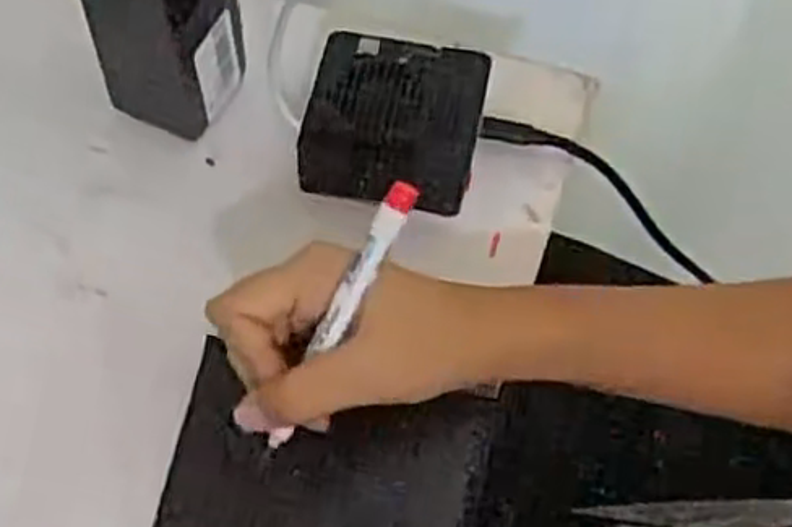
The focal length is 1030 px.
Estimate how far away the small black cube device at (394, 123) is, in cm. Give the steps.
Opposite edges: (305, 107), (478, 137)
Real span ≈ 8.0 cm
Span in the image = √((478 - 305)² + (137 - 107)²) = 176 px
Depth = focal length · real span / span in the image = 1030 · 8.0 / 176 = 46.8 cm
